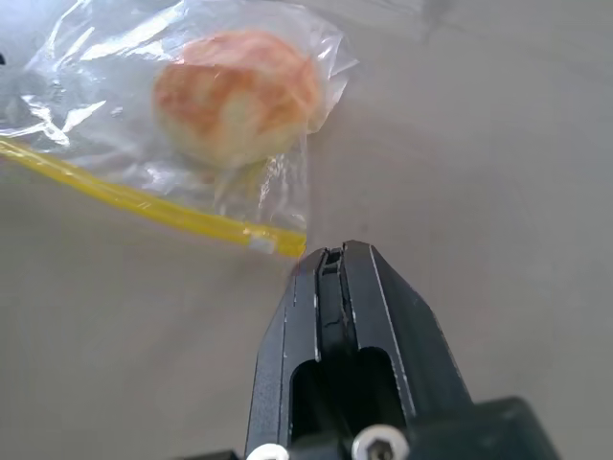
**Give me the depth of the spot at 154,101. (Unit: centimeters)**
The depth is 17.7 cm.

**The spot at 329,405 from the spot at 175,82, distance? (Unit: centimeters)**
About 16.1 cm apart.

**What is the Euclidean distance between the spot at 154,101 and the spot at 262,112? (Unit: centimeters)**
Roughly 5.3 cm in a straight line.

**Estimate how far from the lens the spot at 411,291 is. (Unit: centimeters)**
About 7.2 cm.

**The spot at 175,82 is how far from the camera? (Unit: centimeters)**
About 17.4 cm from the camera.

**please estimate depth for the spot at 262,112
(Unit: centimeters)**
Estimated at 17.1 cm.

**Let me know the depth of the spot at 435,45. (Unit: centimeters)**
Close to 24.1 cm.

